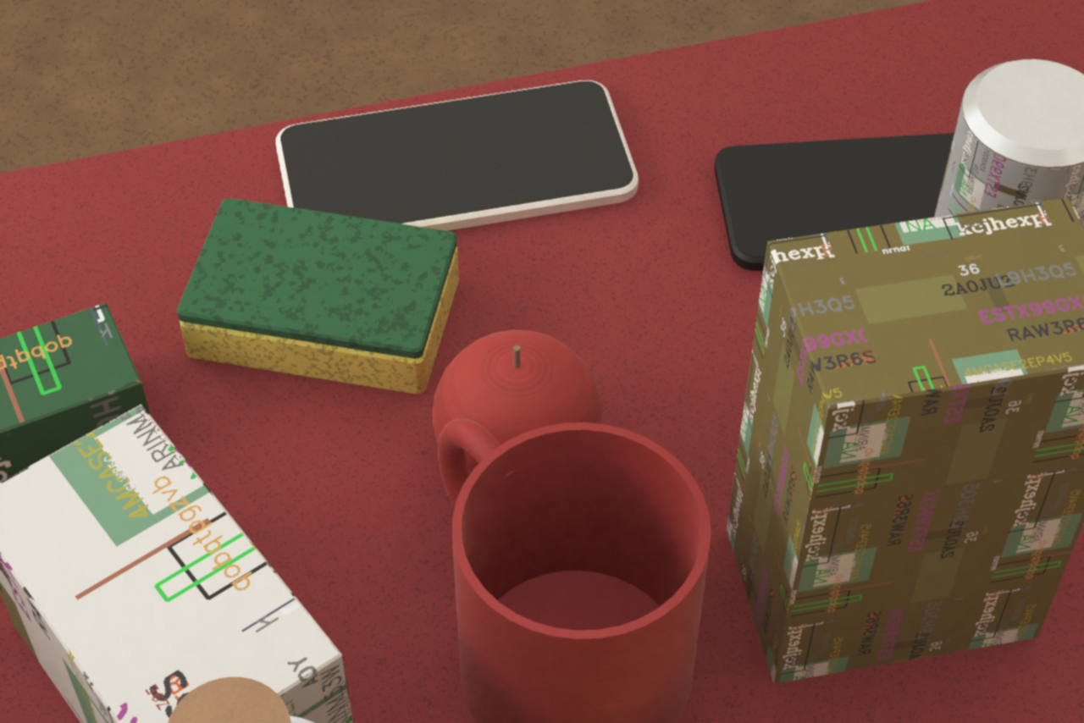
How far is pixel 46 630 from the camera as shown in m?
0.602

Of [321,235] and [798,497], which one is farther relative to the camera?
[321,235]

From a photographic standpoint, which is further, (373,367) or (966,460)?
(373,367)

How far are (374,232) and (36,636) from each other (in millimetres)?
216

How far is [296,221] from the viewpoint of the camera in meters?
0.763

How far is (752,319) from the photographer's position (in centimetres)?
77.0

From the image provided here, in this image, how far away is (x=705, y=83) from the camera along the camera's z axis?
856 millimetres

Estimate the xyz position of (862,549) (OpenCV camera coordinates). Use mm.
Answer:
(102, 60, 605)

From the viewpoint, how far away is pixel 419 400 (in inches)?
29.26

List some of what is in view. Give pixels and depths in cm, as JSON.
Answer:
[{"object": "phone", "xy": [463, 159], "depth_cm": 81.4}, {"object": "mug", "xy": [577, 567], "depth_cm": 68.8}]

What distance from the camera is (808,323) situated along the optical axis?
559 millimetres

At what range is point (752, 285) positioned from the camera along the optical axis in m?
0.781

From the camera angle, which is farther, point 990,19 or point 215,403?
point 990,19

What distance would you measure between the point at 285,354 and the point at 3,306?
0.411 ft

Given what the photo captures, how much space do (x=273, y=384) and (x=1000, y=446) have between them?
30.1 centimetres

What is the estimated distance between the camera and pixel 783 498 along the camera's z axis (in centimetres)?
60.9

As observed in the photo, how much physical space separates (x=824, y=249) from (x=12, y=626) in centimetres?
32.1

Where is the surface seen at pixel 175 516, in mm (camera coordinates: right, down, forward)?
(-119, 50, 614)
